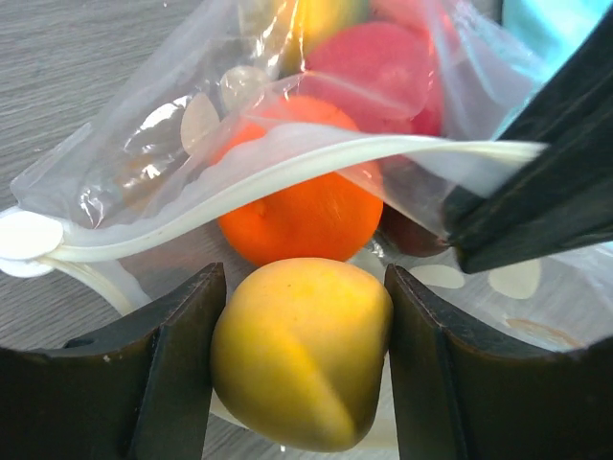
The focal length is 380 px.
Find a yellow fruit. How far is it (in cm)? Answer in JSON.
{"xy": [301, 335], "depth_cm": 10.4}
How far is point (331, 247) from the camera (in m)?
0.153
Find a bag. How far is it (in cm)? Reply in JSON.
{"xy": [405, 86], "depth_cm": 17.4}
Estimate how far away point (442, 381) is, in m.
0.079
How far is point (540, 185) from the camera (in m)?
0.061
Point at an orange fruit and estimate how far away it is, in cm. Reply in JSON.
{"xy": [324, 218], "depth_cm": 14.8}
